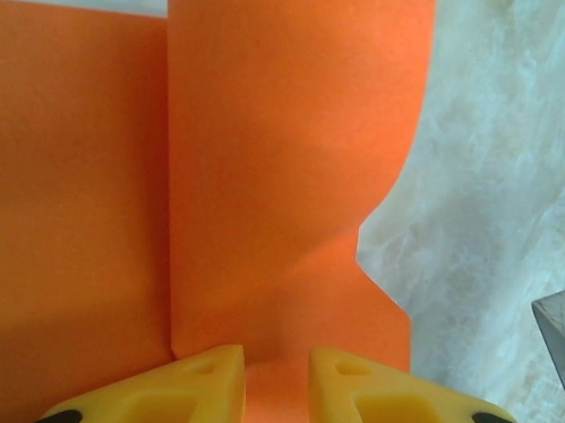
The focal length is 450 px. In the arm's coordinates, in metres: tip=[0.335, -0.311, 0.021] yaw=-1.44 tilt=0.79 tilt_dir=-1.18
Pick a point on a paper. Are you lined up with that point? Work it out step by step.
Paper: pixel (280, 155)
Spot straight below the gripper: (270, 363)
Error right in the picture: about -0.003 m
Error up in the picture: about 0.045 m
Picture right, in the arm's axes = (cos(yaw), sin(yaw)) = (cos(-1.44), sin(-1.44)) = (0.130, -0.991)
Picture up, in the arm's axes = (-sin(yaw), cos(yaw)) = (0.991, 0.130)
Move = error right * picture right + error up * picture up = -0.003 * (0.130, -0.991) + 0.045 * (0.991, 0.130) = (0.044, 0.009) m
Goal = tip + move = (0.335, -0.311) + (0.044, 0.009) = (0.379, -0.302) m
Distance to move = sqrt(0.044^2 + 0.009^2) = 0.045 m
Lined up (within 0.02 m)? 0.045 >= 0.02, so no
